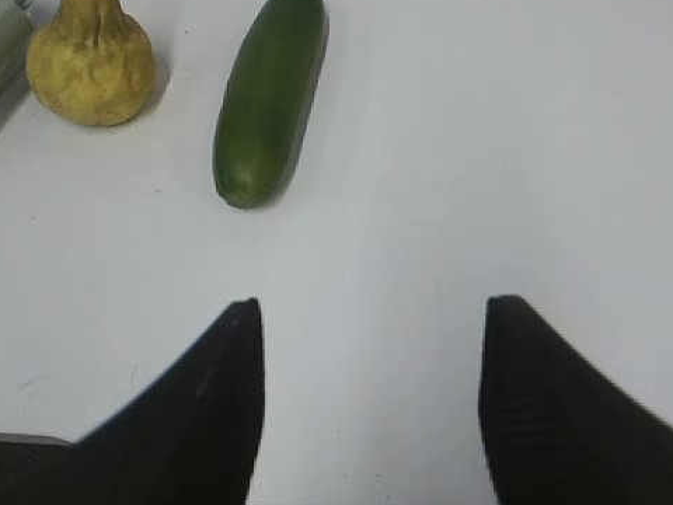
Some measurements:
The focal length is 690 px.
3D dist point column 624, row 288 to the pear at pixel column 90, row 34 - 33.6 cm.
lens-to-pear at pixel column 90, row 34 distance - 40.0 cm.
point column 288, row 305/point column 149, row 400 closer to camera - Point column 149, row 400.
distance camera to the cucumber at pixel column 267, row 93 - 40.4 cm.
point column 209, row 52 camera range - 47.8 cm.
